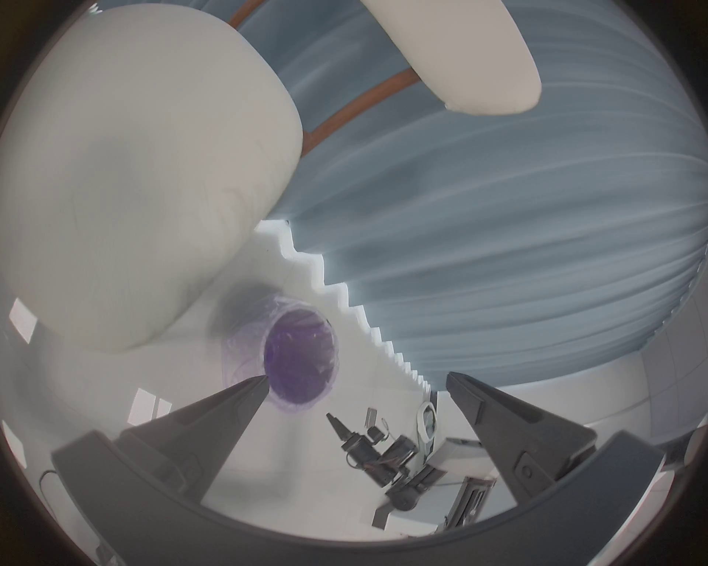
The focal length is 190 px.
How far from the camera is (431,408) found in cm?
173.5

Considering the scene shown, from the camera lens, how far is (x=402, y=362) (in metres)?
1.450

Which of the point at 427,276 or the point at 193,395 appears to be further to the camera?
the point at 427,276

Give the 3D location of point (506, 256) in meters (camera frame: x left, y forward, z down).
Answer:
(-0.567, 0.592, -0.102)

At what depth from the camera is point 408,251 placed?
24.99 inches

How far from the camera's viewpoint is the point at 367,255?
719 millimetres

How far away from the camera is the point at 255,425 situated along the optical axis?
450mm

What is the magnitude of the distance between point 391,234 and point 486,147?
1.294ft

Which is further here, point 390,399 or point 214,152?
point 390,399

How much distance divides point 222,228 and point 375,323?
40.18 inches

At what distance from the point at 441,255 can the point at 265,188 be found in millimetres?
564

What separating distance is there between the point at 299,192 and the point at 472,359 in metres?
1.441

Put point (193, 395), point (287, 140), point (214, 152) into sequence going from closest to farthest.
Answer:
point (214, 152)
point (287, 140)
point (193, 395)

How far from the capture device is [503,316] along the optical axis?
78.5 centimetres

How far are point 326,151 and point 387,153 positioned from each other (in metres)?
0.150

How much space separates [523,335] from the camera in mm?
851

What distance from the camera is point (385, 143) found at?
0.359 m

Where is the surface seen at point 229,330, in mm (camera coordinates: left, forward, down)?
(353, 475, 133)

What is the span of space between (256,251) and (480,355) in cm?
142.6

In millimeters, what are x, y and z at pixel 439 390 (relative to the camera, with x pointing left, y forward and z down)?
(-985, 1918, 1236)

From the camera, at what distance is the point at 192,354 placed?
372 mm

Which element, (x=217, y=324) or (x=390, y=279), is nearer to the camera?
(x=217, y=324)

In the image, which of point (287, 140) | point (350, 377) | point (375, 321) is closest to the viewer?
point (287, 140)
